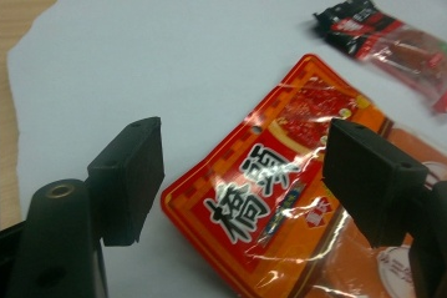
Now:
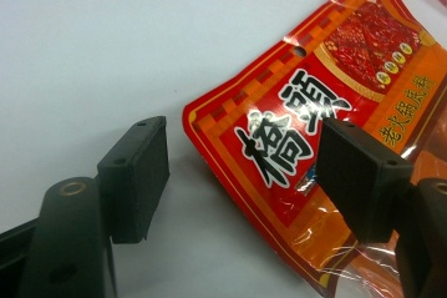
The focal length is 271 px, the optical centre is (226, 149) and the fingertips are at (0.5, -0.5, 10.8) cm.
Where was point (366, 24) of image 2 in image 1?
[311, 98]
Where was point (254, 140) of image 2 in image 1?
[221, 207]
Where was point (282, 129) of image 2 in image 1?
[243, 195]
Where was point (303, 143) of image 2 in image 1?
[261, 205]
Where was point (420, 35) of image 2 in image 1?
[357, 100]
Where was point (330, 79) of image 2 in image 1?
[282, 148]
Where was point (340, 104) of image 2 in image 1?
[290, 167]
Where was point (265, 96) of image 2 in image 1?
[229, 170]
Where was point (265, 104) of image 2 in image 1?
[229, 176]
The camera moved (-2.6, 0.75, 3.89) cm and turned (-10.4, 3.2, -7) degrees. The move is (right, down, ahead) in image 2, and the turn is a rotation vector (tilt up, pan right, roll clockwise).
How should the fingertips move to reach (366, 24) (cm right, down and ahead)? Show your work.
Match in image 1: (311, 98)
Lens distortion: small
With the camera's turn undone = (311, 98) rotated by (10.4, -3.2, 7) degrees = (307, 57)
Parallax in x = 307 - 366 = -59 px
Pixels from centre = 307 - 226 = 81 px
Depth = (focal length * move right - pixels from centre * move ahead) / parallax = (271 * (-2.6) - 81 * 3.89) / (-59) = (-704.6 - 315.09) / (-59) = -1019.69 / (-59) = 17.3 cm
Right of the camera = (x - centre x) * depth / focal length = (366 - 226) * 17.3 / 271 = 8.9 cm
Down from the camera = (y - centre y) * depth / focal length = (24 - 149) * 17.3 / 271 = -8.0 cm
From the fingertips = (right, down, depth) - fingertips = (8.9, -8.0, 17.3) - (0.5, -0.5, 10.8) = (8.4, -7.5, 6.5) cm
Is that point where the fingertips would close? no
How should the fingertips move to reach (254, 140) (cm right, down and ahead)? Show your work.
Match in image 1: (221, 207)
Lens distortion: small
With the camera's turn undone = (221, 207) rotated by (10.4, -3.2, 7) degrees = (202, 155)
Parallax in x = 202 - 254 = -52 px
Pixels from centre = 202 - 226 = -24 px
Depth = (focal length * move right - pixels from centre * move ahead) / parallax = (271 * (-2.6) - (-24) * 3.89) / (-52) = (-704.6 - (-93.36)) / (-52) = -611.24 / (-52) = 11.8 cm
Right of the camera = (x - centre x) * depth / focal length = (254 - 226) * 11.8 / 271 = 1.2 cm
Down from the camera = (y - centre y) * depth / focal length = (140 - 149) * 11.8 / 271 = -0.4 cm
From the fingertips = (right, down, depth) - fingertips = (1.2, -0.4, 11.8) - (0.5, -0.5, 10.8) = (0.7, 0.1, 1.0) cm
Is that point where the fingertips would close? maybe
